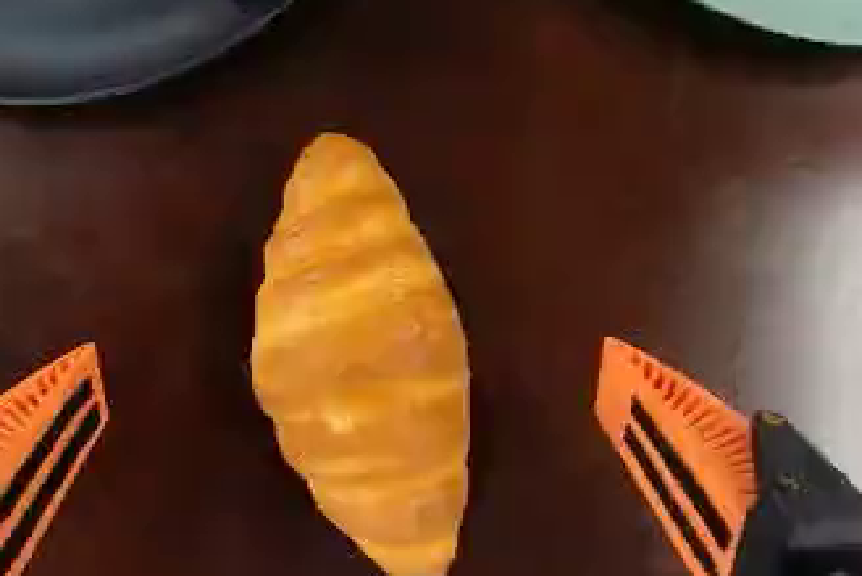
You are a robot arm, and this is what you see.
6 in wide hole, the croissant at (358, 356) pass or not yes
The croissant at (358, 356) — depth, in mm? It's roughly 179 mm from the lens.
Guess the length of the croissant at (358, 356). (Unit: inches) Maybe 5.0 in.
